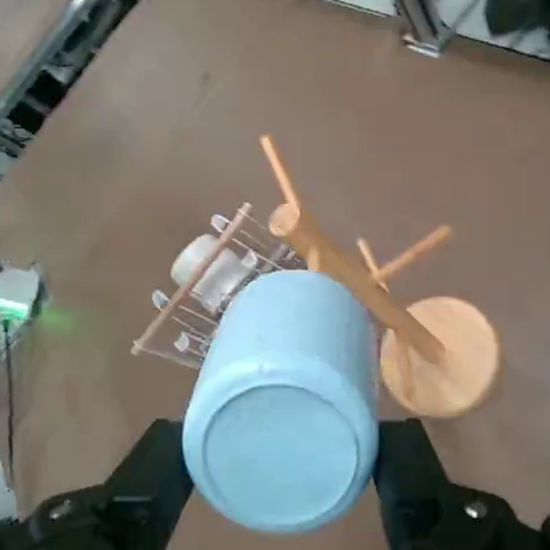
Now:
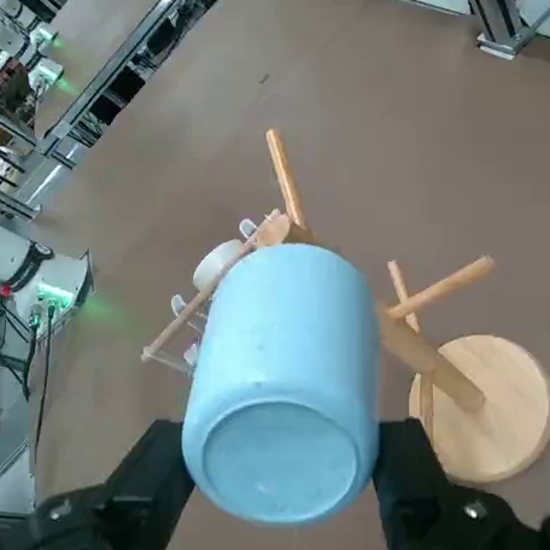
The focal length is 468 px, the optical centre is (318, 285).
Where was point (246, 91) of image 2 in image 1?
[186, 92]
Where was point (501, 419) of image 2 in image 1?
[459, 365]
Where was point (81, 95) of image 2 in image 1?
out of view
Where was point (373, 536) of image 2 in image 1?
hidden
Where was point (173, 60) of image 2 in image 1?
[101, 64]
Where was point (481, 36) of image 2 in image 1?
[407, 36]
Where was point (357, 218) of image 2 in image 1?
[313, 207]
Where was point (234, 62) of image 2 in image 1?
[169, 63]
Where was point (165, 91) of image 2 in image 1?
[97, 95]
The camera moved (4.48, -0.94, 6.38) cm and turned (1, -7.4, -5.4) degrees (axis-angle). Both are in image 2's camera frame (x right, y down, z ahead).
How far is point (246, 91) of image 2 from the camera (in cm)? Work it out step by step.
Same point in image 1: (186, 92)
Lens distortion: small
Corrected for the turn = (186, 92) rotated by (-1, 7.4, 5.4) degrees = (267, 98)
Parallax in x = 267 - 246 = 21 px
Pixels from centre = 267 - 318 = -51 px
Depth = (focal length * move right - pixels from centre * move ahead) / parallax = (468 * 4.48 - (-51) * 6.38) / 21 = (2096.64 - (-325.38)) / 21 = 2422.02 / 21 = 115.3 cm
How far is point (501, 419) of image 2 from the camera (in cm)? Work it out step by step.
Same point in image 1: (459, 365)
Lens distortion: small
Corrected for the turn = (459, 365) rotated by (-1, 7.4, 5.4) degrees = (519, 394)
Parallax in y = 394 - 419 = -25 px
Pixels from centre = 394 - 285 = 109 px
Depth = (focal length * move down - pixels from centre * move ahead) / parallax = (468 * (-0.94) - 109 * 6.38) / (-25) = (-439.92 - 695.42) / (-25) = -1135.34 / (-25) = 45.4 cm
